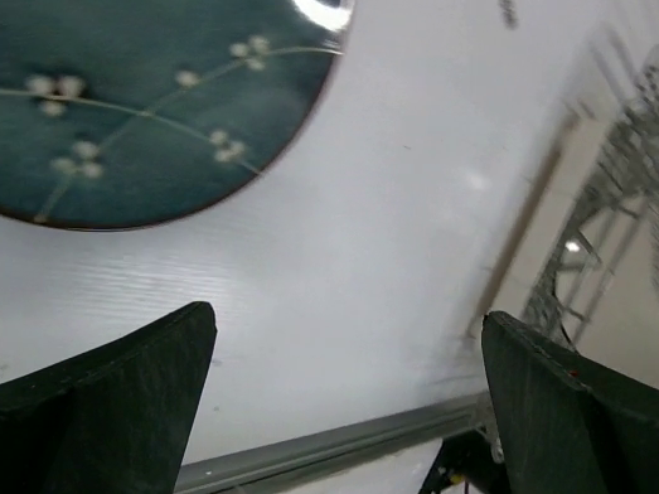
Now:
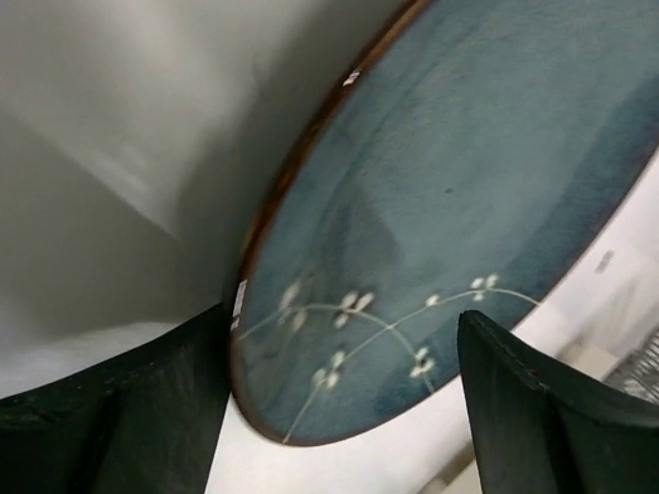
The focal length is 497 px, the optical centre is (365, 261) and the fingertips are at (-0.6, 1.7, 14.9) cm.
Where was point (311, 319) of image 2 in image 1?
out of view
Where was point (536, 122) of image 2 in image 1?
out of view
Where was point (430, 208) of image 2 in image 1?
out of view
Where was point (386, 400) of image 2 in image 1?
[195, 187]
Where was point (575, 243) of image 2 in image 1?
out of view
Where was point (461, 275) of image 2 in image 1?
[203, 43]
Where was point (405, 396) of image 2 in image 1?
[220, 180]
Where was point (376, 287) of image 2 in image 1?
[72, 69]
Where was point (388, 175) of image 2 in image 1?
out of view
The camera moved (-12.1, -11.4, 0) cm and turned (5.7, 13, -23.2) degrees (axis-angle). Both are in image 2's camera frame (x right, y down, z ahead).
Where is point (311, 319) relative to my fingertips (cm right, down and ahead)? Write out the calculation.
In image 1: out of view, so can't triangulate
Depth by eye ≈ 15.5 cm
Right of the camera = (x - centre x) × depth / focal length = (311 - 365) × 15.5 / 497 = -1.7 cm
Down from the camera = (y - centre y) × depth / focal length = (319 - 261) × 15.5 / 497 = 1.8 cm
Offset = (right, down, depth) - fingertips = (-1.7, 1.8, 15.5) - (-0.6, 1.7, 14.9) = (-1.1, 0.1, 0.6) cm
Between the fingers? yes
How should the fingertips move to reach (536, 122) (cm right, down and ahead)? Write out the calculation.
In image 1: out of view, so can't triangulate
Depth by eye ≈ 17.0 cm
Right of the camera = (x - centre x) × depth / focal length = (536 - 365) × 17.0 / 497 = 5.8 cm
Down from the camera = (y - centre y) × depth / focal length = (122 - 261) × 17.0 / 497 = -4.8 cm
Offset = (right, down, depth) - fingertips = (5.8, -4.8, 17.0) - (-0.6, 1.7, 14.9) = (6.4, -6.5, 2.1) cm
Between the fingers? no
